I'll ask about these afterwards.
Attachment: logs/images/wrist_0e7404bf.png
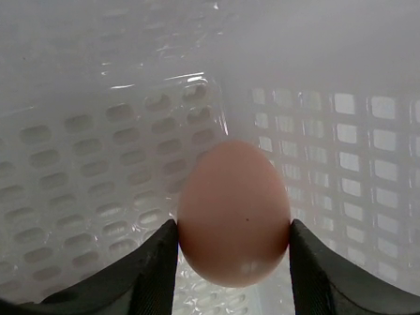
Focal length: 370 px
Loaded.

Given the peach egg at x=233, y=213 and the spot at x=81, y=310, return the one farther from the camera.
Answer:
The peach egg at x=233, y=213
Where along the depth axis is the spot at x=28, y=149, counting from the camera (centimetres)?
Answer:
14 centimetres
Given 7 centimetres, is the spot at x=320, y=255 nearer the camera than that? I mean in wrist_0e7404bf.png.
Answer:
No
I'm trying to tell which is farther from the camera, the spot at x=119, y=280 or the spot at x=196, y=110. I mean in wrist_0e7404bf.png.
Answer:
The spot at x=196, y=110
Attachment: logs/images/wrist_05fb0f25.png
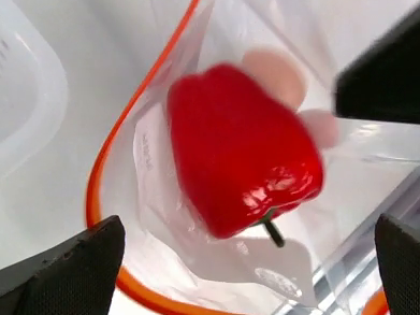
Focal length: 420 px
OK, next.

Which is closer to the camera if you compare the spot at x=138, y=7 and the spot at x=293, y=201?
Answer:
The spot at x=293, y=201
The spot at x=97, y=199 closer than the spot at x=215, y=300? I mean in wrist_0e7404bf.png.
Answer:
Yes
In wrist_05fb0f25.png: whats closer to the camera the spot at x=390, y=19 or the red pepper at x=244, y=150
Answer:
The red pepper at x=244, y=150
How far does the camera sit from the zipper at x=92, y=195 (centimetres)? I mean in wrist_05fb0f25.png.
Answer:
33 centimetres
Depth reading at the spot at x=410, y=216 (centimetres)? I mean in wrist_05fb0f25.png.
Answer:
43 centimetres
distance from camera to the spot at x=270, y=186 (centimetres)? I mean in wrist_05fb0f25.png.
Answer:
20 centimetres
